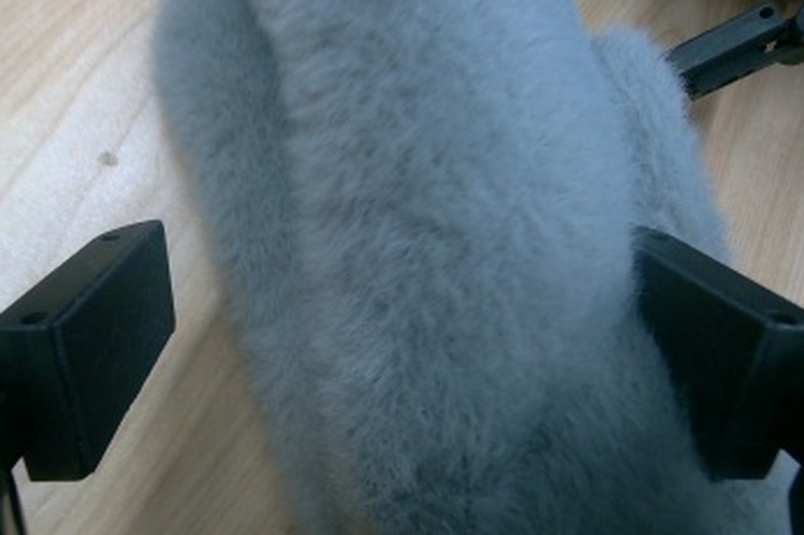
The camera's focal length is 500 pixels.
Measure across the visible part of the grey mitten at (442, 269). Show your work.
True size ≈ 10.8 cm
Edges: (238, 331), (709, 190)
Size in the image = √((709 - 238)² + (331 - 190)²) = 492 px
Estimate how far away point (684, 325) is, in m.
0.08
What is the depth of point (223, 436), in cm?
11.3
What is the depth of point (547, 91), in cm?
8.6
